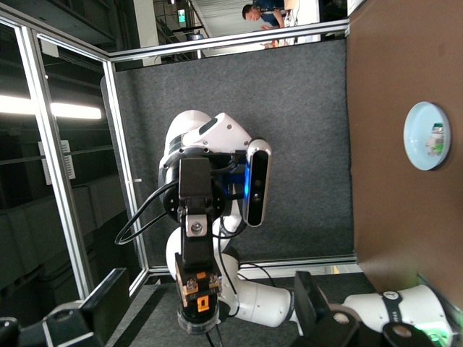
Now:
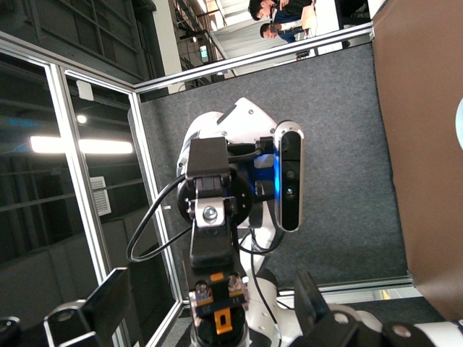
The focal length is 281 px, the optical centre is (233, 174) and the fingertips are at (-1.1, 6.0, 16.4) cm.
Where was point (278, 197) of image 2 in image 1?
[246, 199]
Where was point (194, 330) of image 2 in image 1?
[181, 307]
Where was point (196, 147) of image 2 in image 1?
[186, 169]
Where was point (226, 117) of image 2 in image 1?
[207, 129]
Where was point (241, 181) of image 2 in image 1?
[218, 188]
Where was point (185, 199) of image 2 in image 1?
[170, 200]
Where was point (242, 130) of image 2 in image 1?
[221, 141]
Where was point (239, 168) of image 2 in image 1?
[216, 178]
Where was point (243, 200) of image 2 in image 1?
[218, 203]
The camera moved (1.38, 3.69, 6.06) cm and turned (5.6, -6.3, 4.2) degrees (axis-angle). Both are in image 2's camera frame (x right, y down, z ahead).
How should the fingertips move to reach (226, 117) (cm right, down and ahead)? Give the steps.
In image 1: (207, 129)
Lens distortion: small
Corrected for the turn = (207, 129) rotated by (-5.6, 6.3, -4.2) degrees = (236, 158)
Disparity in y = 158 - 117 = 41 px
Pixels from centre = 158 - 174 = -16 px
Depth = (focal length * move down - pixels from centre * move ahead) / disparity = (281 * 3.69 - (-16) * 6.06) / 41 = (1036.89 - (-96.96)) / 41 = 1133.85 / 41 = 27.7 cm
Right of the camera = (x - centre x) * depth / focal length = (226 - 233) * 27.7 / 281 = -0.7 cm
Down from the camera = (y - centre y) * depth / focal length = (117 - 174) * 27.7 / 281 = -5.6 cm
Offset = (right, down, depth) - fingertips = (-0.7, -5.6, 27.7) - (-1.1, 6.0, 16.4) = (0.4, -11.6, 11.3) cm
Is that point where the fingertips would close? no
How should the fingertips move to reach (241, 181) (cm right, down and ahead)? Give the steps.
In image 1: (218, 188)
Lens distortion: small
Corrected for the turn = (218, 188) rotated by (-5.6, 6.3, -4.2) degrees = (251, 216)
Disparity in y = 216 - 181 = 35 px
Pixels from centre = 216 - 174 = 42 px
Depth = (focal length * move down - pixels from centre * move ahead) / disparity = (281 * 3.69 - 42 * 6.06) / 35 = (1036.89 - 254.52) / 35 = 782.37 / 35 = 22.4 cm
Right of the camera = (x - centre x) * depth / focal length = (241 - 233) * 22.4 / 281 = 0.6 cm
Down from the camera = (y - centre y) * depth / focal length = (181 - 174) * 22.4 / 281 = 0.6 cm
Offset = (right, down, depth) - fingertips = (0.6, 0.6, 22.4) - (-1.1, 6.0, 16.4) = (1.7, -5.4, 6.0) cm
Is that point where the fingertips would close? no
